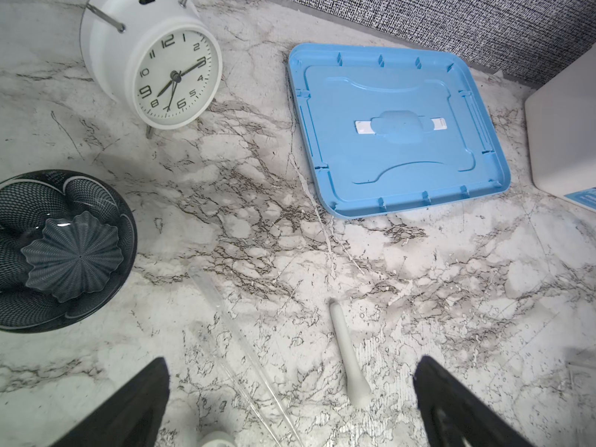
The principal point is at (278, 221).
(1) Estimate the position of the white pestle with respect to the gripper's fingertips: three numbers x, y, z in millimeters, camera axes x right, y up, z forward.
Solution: (70, -100, 161)
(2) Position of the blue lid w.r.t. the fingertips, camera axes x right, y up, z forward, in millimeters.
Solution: (167, 165, 273)
